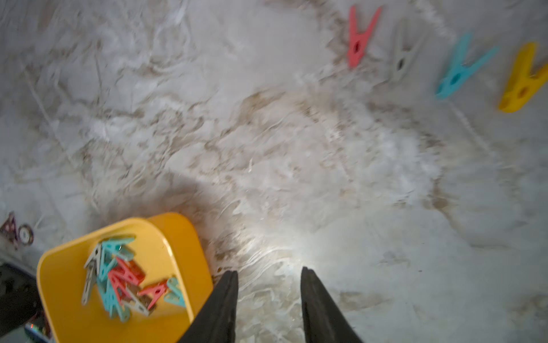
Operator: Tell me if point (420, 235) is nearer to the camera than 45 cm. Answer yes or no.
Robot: yes
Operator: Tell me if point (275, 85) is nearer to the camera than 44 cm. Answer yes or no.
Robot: yes
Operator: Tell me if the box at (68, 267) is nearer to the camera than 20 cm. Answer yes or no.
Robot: no
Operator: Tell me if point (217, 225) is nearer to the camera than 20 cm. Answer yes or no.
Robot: no
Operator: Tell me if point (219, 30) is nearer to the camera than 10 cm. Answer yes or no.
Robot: no
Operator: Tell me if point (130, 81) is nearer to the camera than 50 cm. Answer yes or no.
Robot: yes
